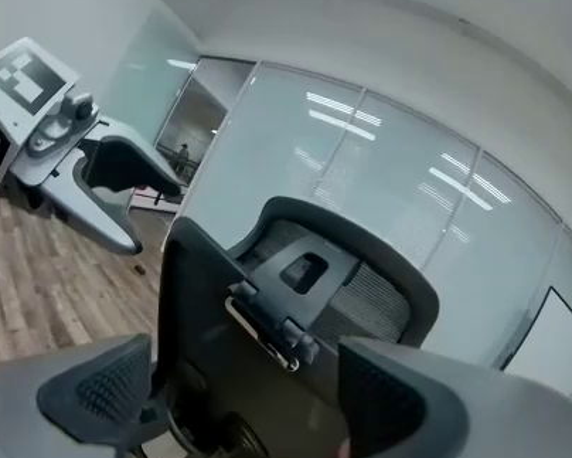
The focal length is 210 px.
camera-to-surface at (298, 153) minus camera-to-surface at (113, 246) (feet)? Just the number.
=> 5
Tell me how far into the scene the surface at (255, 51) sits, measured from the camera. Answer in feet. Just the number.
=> 6
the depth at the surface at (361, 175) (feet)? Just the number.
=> 5
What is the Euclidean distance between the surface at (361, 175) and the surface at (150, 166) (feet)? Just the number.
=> 5
